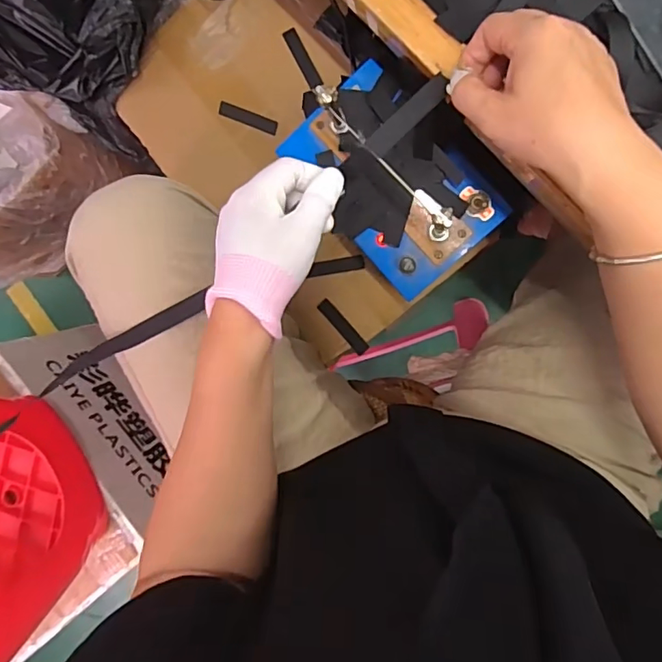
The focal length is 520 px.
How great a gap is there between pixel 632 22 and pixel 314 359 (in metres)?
0.38

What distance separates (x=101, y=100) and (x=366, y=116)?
36.3cm

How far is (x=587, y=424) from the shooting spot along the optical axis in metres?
0.45

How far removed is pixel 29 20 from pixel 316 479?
0.60 metres

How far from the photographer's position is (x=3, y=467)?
0.84m

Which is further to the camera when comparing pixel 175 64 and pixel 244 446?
pixel 175 64

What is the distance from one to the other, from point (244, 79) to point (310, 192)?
0.29 m

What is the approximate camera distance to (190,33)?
0.56 metres

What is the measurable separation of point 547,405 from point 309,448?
209mm

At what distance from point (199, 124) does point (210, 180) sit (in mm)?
73

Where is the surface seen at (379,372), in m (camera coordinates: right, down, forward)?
(0.094, 0.072, 1.044)

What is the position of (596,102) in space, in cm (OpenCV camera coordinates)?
(13.7, -11.9, 25.8)

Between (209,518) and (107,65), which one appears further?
(107,65)

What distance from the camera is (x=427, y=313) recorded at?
105.0 centimetres

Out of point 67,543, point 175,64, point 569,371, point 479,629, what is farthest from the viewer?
point 67,543

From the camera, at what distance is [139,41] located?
53.4 cm

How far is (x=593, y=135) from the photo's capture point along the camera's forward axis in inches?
10.05

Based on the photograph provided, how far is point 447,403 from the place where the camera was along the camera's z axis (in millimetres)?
549

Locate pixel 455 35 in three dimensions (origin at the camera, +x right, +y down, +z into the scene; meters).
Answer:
(0.083, -0.197, 0.325)

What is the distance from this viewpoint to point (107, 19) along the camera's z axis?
49.8 cm

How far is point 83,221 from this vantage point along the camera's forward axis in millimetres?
436

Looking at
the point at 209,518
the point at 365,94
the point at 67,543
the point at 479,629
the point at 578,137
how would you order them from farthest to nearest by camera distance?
the point at 67,543
the point at 365,94
the point at 209,518
the point at 578,137
the point at 479,629

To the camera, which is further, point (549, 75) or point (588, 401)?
point (588, 401)
